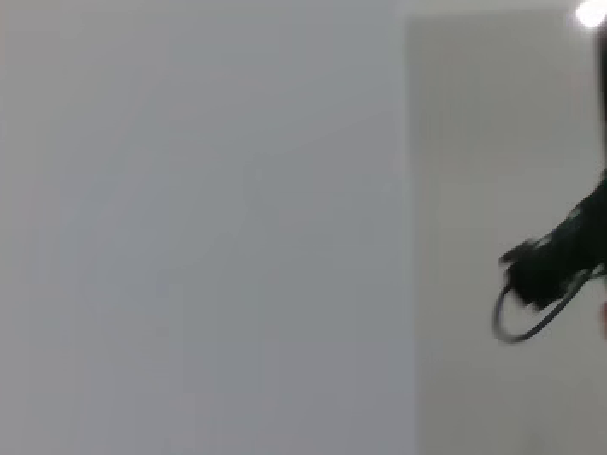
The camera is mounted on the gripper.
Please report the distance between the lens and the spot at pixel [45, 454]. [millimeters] About 845 millimetres.
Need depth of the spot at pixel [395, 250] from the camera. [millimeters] About 901 millimetres.
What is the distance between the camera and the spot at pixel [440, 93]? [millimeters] About 1984 millimetres.
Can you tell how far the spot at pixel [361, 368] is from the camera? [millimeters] About 863 millimetres.
